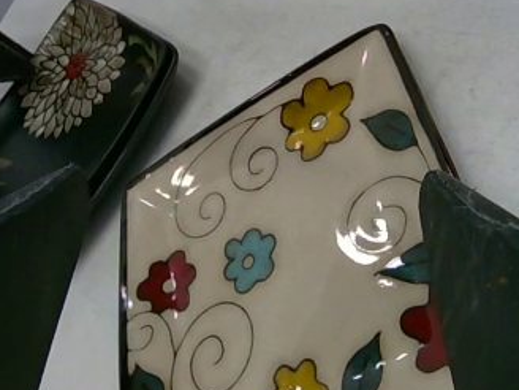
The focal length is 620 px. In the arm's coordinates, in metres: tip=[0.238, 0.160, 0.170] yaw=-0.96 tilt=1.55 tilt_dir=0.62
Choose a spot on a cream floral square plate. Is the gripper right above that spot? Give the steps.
Cream floral square plate: pixel (284, 354)
Spot straight below the gripper: (488, 343)
Error right in the picture: about -0.098 m
Error up in the picture: about 0.011 m
Picture right, in the arm's axes = (cos(yaw), sin(yaw)) = (cos(-0.96), sin(-0.96)) = (0.574, -0.819)
Picture up, in the arm's axes = (-sin(yaw), cos(yaw)) = (0.819, 0.574)
Move = error right * picture right + error up * picture up = -0.098 * (0.574, -0.819) + 0.011 * (0.819, 0.574) = (-0.047, 0.087) m
New position = tip + move = (0.238, 0.160) + (-0.047, 0.087) = (0.191, 0.247) m
Length of the move = sqrt((-0.047)^2 + 0.087^2) = 0.099 m
Lined up (within 0.02 m)? 0.099 >= 0.02, so no
